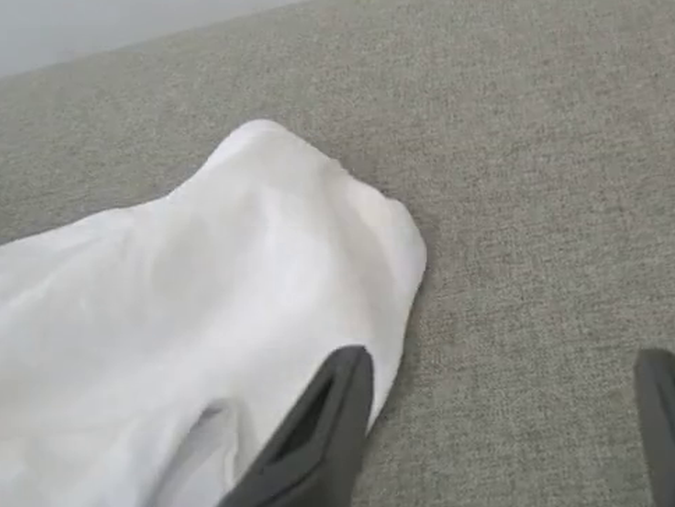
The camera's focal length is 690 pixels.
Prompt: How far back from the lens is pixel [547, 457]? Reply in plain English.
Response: Estimated at 15.4 cm.

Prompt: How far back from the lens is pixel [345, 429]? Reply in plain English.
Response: Estimated at 9.2 cm.

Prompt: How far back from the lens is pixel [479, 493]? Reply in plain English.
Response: Estimated at 15.6 cm.

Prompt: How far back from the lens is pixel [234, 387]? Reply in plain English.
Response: Estimated at 19.1 cm.

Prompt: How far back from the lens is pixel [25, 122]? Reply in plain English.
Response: Estimated at 36.2 cm.

